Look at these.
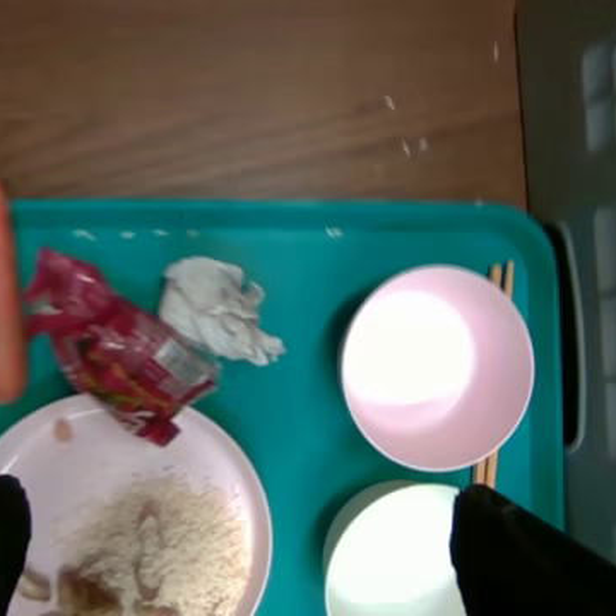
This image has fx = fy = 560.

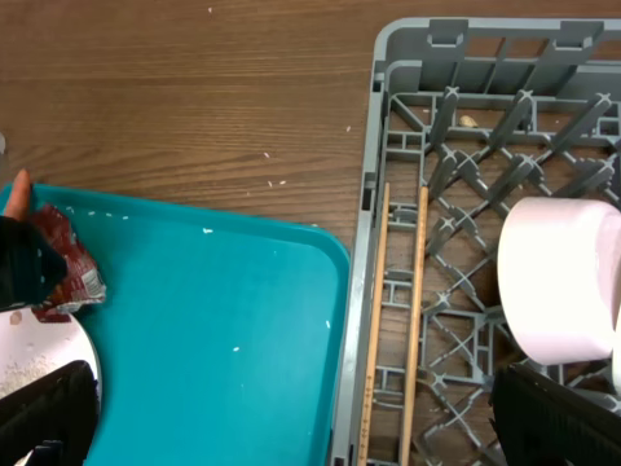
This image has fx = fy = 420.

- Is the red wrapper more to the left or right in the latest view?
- Left
